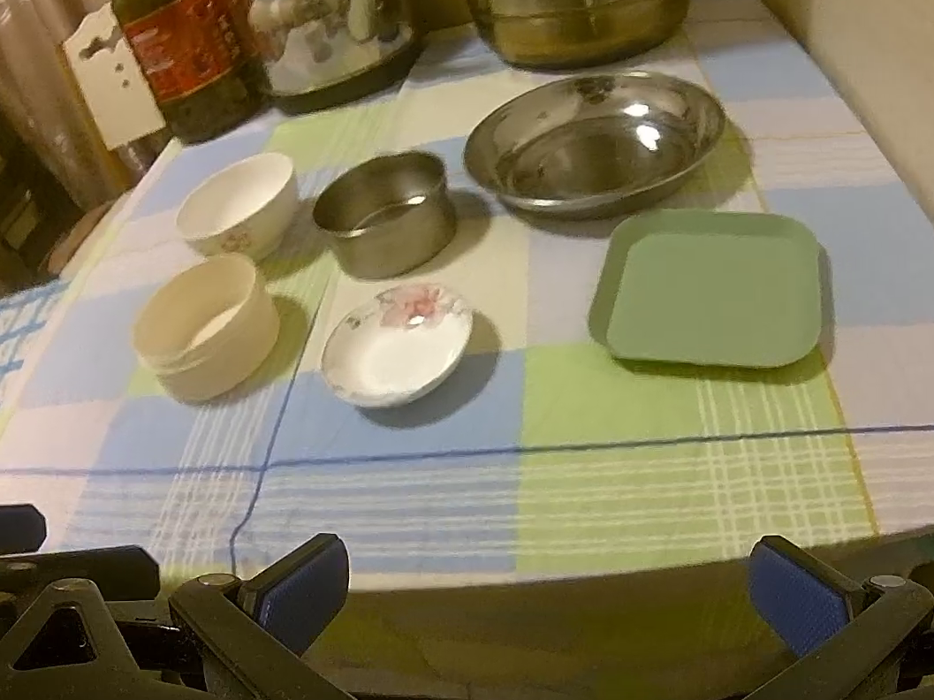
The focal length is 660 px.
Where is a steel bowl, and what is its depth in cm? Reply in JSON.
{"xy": [581, 146], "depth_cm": 54.0}
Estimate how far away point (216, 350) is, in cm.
42.6
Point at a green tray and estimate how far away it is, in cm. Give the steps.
Location: (718, 289)
Endpoints: (599, 280), (821, 295)
Size in pixels = sqrt((821 - 599)^2 + (295 - 280)^2) = 223 px
True size: about 14.3 cm
Depth = focal length * true size / size in pixels = 660 * 14.3 / 223 = 42.3 cm
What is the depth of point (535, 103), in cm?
56.2
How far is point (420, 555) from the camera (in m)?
0.329
